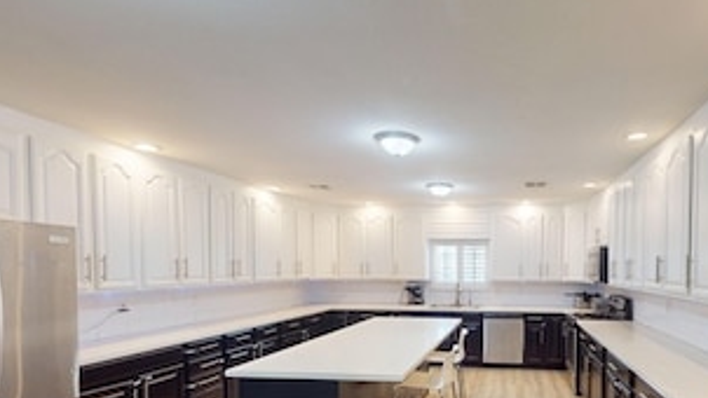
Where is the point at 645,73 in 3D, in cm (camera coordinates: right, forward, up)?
(144, 228, 62)

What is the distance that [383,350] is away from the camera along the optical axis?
3.38m

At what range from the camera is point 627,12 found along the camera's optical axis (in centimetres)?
179

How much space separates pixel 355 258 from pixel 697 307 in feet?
16.7

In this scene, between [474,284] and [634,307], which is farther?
[474,284]

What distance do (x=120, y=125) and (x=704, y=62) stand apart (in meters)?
3.63

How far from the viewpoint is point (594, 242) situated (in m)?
5.84

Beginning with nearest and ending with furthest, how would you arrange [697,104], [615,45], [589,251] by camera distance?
[615,45]
[697,104]
[589,251]

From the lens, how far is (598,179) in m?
4.85

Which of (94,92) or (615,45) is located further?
(94,92)

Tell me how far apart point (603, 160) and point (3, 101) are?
163 inches

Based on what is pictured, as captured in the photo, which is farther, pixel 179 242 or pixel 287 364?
pixel 179 242

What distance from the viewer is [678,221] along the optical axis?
275 centimetres

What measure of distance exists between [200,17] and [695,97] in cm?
242

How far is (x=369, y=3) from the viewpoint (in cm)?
198

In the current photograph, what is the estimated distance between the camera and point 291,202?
7.06m

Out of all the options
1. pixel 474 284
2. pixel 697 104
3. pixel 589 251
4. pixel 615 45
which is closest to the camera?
pixel 615 45

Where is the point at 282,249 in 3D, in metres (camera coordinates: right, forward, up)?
(-0.78, 6.72, -0.70)

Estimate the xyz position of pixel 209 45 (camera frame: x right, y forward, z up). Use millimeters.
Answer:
(-549, 2501, 623)

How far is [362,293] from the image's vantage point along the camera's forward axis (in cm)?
796

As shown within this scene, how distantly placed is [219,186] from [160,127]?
5.87ft

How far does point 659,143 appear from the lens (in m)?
3.33

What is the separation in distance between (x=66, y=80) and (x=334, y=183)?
3071 millimetres
